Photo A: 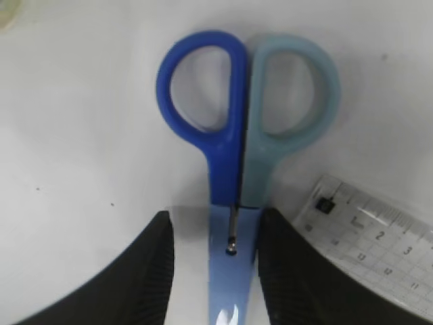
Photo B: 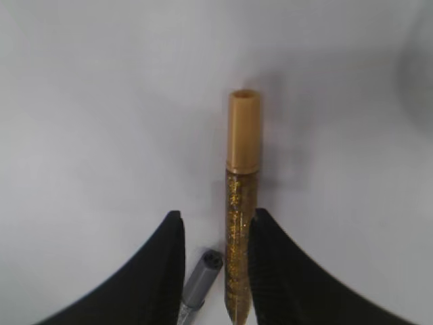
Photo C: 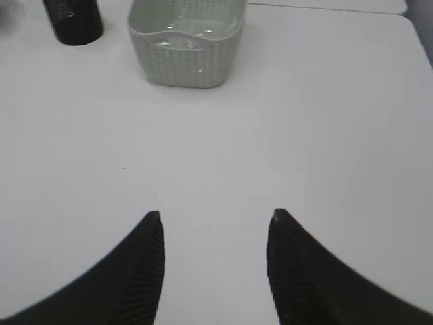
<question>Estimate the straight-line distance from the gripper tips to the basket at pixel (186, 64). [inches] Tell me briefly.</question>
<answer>approx 13.8 inches</answer>
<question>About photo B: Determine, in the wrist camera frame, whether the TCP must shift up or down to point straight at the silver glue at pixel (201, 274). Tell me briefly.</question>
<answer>Should be down.</answer>
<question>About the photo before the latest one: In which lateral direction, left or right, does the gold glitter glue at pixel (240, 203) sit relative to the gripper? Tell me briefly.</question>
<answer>From what I can see, right.</answer>
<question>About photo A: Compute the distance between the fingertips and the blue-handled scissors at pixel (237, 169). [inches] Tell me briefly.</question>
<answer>1.0 inches from the fingertips.</answer>
